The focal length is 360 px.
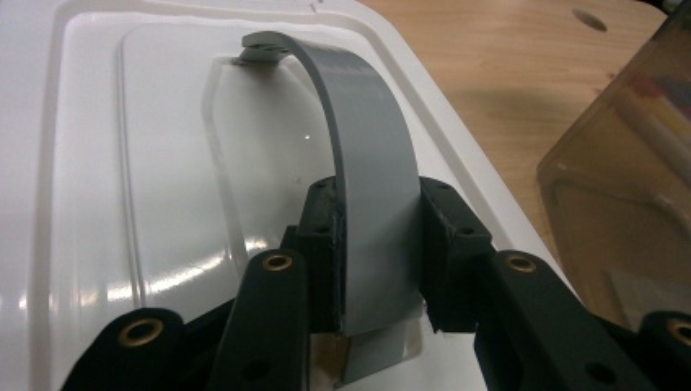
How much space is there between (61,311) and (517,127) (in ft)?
0.873

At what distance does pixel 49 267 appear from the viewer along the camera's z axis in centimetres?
10.2

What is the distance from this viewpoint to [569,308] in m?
0.061

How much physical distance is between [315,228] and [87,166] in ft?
0.383

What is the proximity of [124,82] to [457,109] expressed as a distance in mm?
200

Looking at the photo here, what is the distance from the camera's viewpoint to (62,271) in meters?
0.103

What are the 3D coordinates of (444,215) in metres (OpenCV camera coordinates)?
(0.023, 0.005, 0.082)

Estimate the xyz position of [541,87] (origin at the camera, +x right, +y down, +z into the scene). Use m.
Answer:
(0.166, -0.092, 0.298)

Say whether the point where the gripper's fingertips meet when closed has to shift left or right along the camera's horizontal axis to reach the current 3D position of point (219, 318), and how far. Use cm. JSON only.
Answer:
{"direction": "left", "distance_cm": 3.5}

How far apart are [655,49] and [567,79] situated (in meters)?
0.164

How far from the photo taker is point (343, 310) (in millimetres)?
85

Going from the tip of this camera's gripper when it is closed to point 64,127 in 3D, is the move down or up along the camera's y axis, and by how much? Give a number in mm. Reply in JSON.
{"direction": "up", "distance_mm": 38}

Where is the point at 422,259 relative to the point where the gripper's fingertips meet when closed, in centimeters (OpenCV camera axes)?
(1.0, 0.9, -2.3)

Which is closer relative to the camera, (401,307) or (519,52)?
(401,307)

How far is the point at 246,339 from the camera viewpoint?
0.054 metres

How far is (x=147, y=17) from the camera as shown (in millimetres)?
214

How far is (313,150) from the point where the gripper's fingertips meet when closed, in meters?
0.081

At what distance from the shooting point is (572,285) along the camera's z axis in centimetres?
18.1

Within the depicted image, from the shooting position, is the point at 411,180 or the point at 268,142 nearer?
the point at 411,180

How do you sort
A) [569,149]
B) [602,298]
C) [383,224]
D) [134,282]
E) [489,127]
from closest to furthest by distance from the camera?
[383,224] < [134,282] < [602,298] < [569,149] < [489,127]

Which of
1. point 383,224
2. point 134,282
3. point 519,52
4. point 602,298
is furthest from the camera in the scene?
point 519,52

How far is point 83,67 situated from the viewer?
181 millimetres

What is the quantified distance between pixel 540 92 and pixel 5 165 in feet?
1.101

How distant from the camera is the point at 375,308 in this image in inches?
3.43

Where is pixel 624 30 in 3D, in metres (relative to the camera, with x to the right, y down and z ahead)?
(0.356, -0.211, 0.447)

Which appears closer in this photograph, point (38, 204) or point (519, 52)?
point (38, 204)
